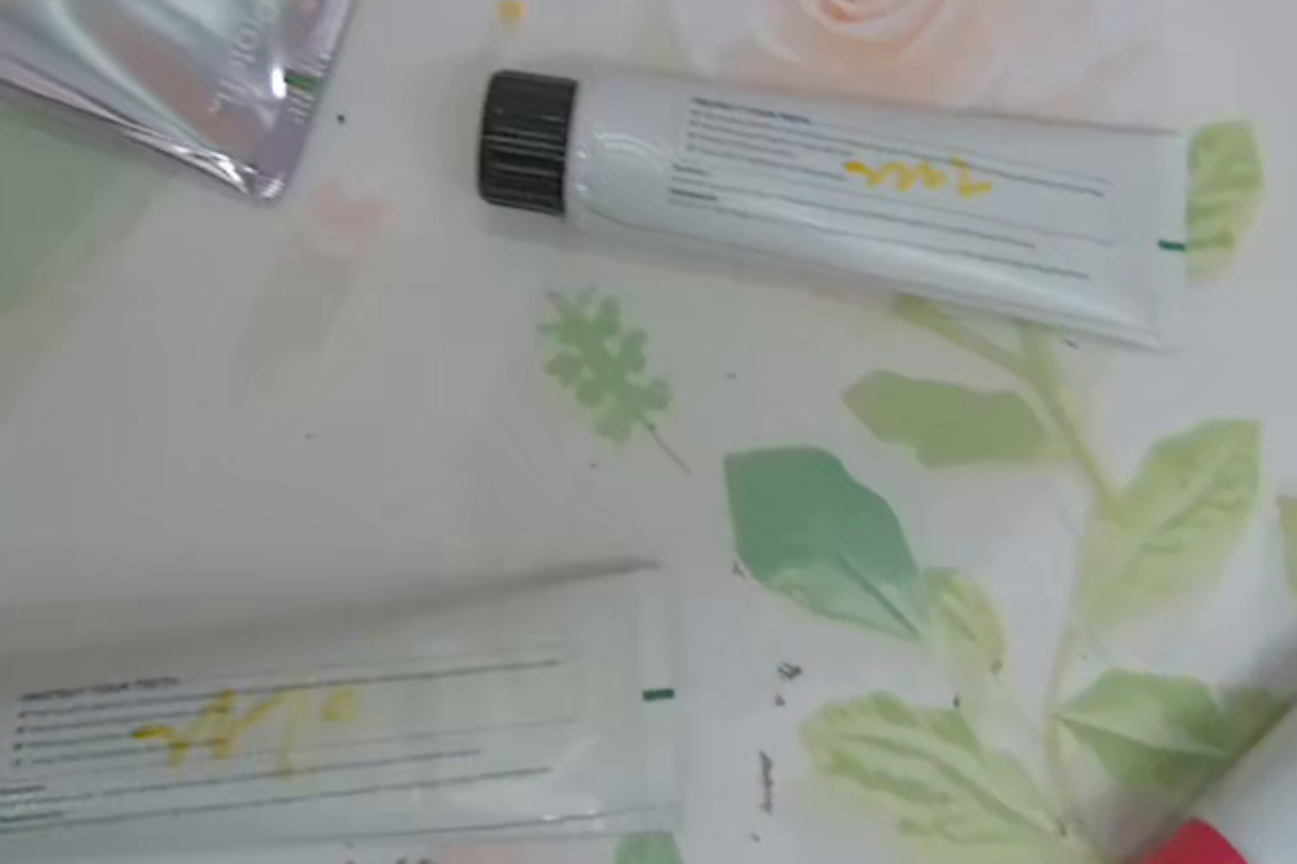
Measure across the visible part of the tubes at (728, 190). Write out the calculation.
Physical size ≈ 15.8 cm
Edges: (475, 162), (1186, 243)
Size in pixels = √((1186 - 475)² + (243 - 162)²) = 716 px
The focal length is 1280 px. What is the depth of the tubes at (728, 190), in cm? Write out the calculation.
Depth = focal length × physical size / size in pixels = 1280 × 15.8 / 716 = 28.2 cm
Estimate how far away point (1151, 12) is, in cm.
31.0
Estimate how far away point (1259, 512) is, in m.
0.285
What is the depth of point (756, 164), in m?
0.275
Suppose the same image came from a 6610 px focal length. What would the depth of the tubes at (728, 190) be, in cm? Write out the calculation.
Depth = focal length × physical size / size in pixels = 6610 × 15.8 / 716 = 145.9 cm
